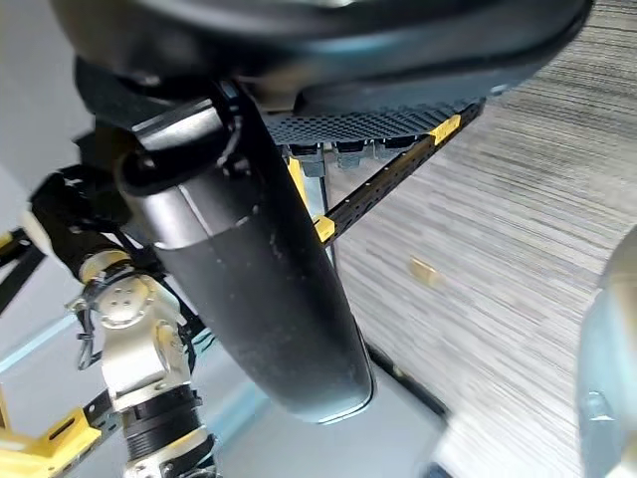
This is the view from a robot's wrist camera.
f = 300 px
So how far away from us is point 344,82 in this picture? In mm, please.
61 mm
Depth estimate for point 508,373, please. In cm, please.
120.6 cm
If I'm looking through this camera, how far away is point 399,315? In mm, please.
1586 mm
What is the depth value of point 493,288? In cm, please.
100.8 cm
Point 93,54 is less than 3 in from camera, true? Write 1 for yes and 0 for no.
1
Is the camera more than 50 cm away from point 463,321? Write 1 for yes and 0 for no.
1
